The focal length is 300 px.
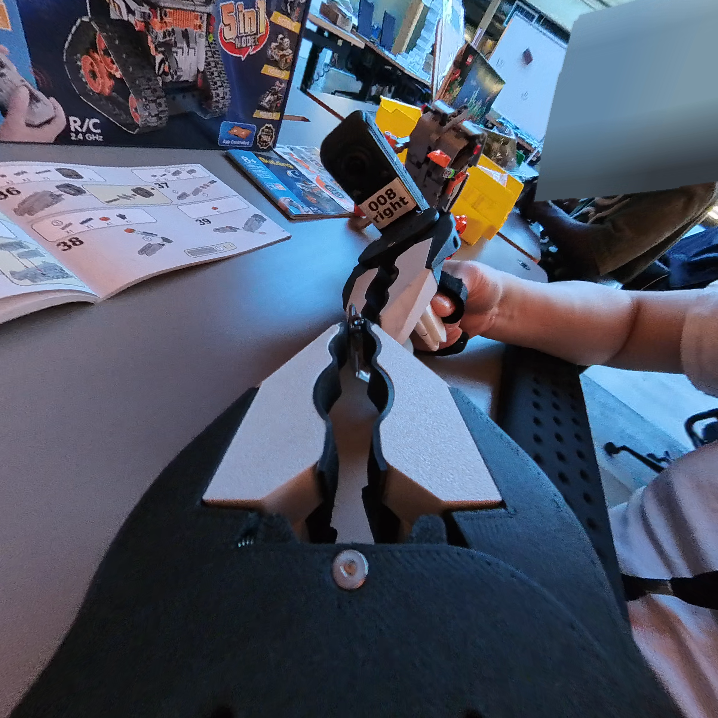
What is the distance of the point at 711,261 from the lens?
2.965 ft

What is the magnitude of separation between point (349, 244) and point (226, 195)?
0.14 m

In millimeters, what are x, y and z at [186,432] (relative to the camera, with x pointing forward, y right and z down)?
(156, -89, 38)

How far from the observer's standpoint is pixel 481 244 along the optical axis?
0.60m

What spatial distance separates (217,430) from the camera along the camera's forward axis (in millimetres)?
81

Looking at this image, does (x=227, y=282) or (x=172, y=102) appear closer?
(x=227, y=282)

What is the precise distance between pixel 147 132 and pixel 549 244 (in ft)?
3.45

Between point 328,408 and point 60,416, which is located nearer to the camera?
point 328,408

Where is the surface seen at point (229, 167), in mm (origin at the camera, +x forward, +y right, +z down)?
(343, -148, -218)

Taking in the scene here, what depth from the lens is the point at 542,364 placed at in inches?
13.51

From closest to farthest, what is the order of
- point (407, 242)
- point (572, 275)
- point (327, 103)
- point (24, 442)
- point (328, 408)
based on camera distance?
point (328, 408) < point (24, 442) < point (407, 242) < point (327, 103) < point (572, 275)

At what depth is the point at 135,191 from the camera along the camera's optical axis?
0.804ft

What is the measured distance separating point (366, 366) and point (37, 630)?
0.484 ft

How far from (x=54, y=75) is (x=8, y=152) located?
0.06m

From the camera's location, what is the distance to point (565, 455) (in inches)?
9.94

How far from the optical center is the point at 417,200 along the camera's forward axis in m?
0.25

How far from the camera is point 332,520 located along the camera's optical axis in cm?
16.1
